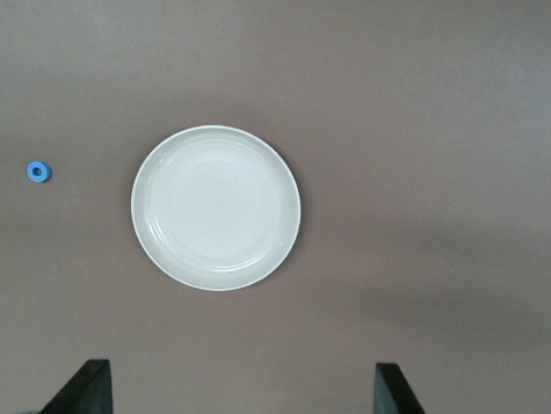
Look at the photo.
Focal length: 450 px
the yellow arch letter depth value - Not in frame
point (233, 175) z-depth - 537 mm
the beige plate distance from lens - 547 mm
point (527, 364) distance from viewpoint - 586 mm
